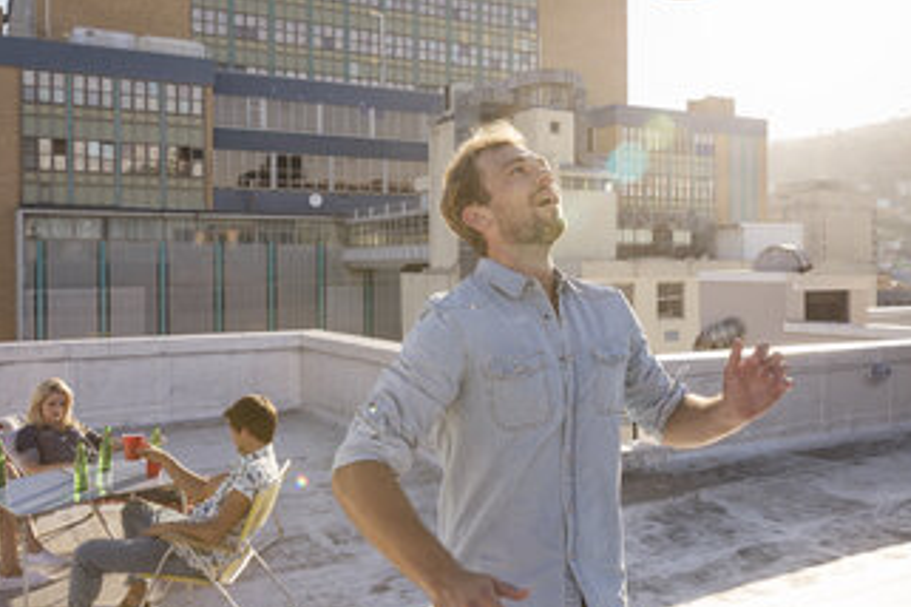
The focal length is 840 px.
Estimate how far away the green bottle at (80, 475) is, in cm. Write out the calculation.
Edges: (80, 444), (79, 499)
True span: about 36.3 cm
Span in pixels = sqrt((80 - 79)^2 + (499 - 444)^2) = 55 px
Depth = focal length * true span / span in pixels = 840 * 36.3 / 55 = 554.4 cm
